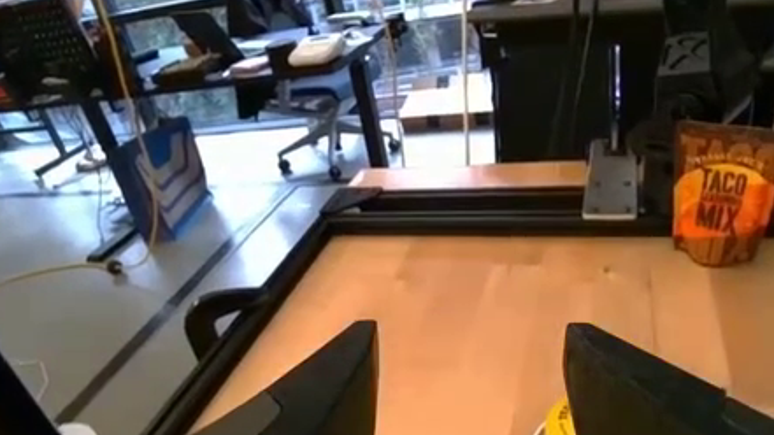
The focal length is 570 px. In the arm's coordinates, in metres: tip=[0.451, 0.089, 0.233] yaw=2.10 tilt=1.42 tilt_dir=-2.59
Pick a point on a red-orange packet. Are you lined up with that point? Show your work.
Red-orange packet: at (727, 155)
Going straight down, the gripper lands: below the picture
Gap right in the picture ≈ 0.226 m
Gap up in the picture ≈ 0.337 m
Picture right, in the arm's axes = (cos(yaw), sin(yaw)) = (cos(2.10), sin(2.10)) = (-0.505, 0.863)
Picture up, in the arm's axes = (-sin(yaw), cos(yaw)) = (-0.863, -0.505)
Move = gap right * picture right + gap up * picture up = 0.226 * (-0.505, 0.863) + 0.337 * (-0.863, -0.505) = (-0.405, 0.025) m
Goal = tip + move = (0.451, 0.089) + (-0.405, 0.025) = (0.046, 0.114) m
Distance to move = sqrt((-0.405)^2 + 0.025^2) = 0.406 m
Lined up (within 0.02 m)? 0.406 >= 0.02, so no
